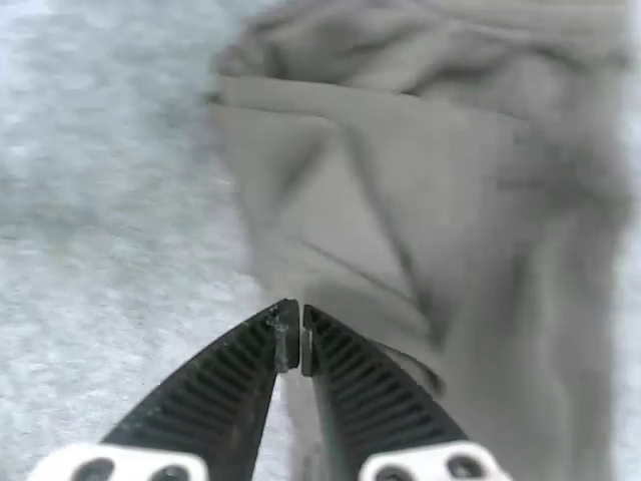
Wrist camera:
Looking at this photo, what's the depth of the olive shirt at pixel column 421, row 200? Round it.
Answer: Roughly 15 cm.
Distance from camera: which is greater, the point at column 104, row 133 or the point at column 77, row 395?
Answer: The point at column 77, row 395.
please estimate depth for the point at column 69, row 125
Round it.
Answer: Roughly 15 cm.
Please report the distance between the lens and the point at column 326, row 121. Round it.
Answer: Roughly 14 cm.
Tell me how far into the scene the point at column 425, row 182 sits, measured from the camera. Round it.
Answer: Roughly 15 cm.
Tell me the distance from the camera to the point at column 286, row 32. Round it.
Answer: Roughly 14 cm.
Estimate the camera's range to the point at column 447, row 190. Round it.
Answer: Roughly 15 cm.
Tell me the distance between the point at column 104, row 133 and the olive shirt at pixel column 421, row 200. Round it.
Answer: Roughly 11 cm.
